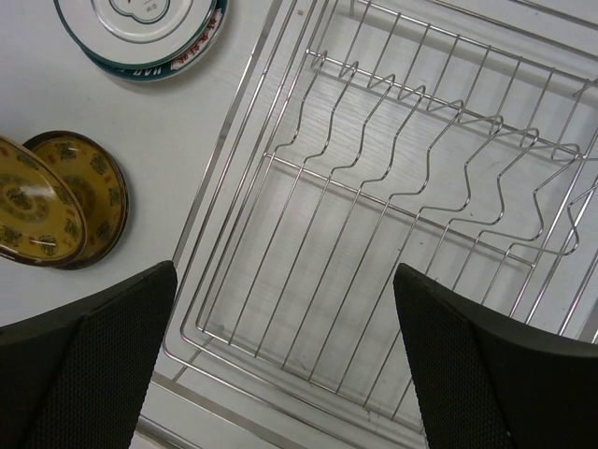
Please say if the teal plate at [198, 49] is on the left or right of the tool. left
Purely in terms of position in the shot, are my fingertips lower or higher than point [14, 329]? higher
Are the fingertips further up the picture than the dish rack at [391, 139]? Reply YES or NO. NO
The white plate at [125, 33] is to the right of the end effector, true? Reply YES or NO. NO
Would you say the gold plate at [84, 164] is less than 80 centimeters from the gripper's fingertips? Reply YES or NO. YES
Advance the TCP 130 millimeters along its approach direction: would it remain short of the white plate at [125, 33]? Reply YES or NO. YES
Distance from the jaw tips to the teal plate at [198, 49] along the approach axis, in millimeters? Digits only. 298
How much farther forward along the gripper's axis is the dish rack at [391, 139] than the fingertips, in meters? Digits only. 0.226
